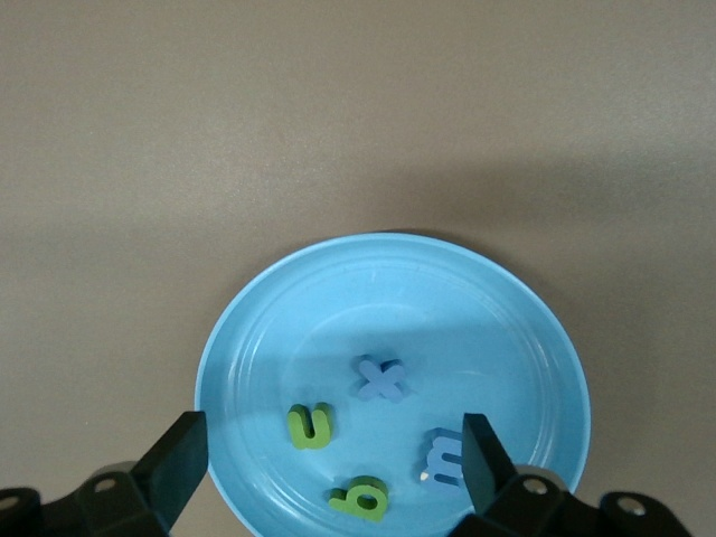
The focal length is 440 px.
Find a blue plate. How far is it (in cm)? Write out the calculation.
Position in the image: (481, 346)
Edge pixels: (197, 384), (585, 384)
Apparent size = 585 - 197 = 388 px
True size ≈ 19.2 cm
Depth = focal length × true size / apparent size = 440 × 19.2 / 388 = 21.8 cm
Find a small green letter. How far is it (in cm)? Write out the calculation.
Position in the image: (364, 500)
Edge pixels: (339, 489), (387, 503)
Apparent size = √((387 - 339)² + (503 - 489)²) = 50 px
True size ≈ 2.9 cm
Depth = focal length × true size / apparent size = 440 × 2.9 / 50 = 25.5 cm
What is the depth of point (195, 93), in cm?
22.1
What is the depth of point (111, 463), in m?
0.273
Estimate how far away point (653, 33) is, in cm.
19.6
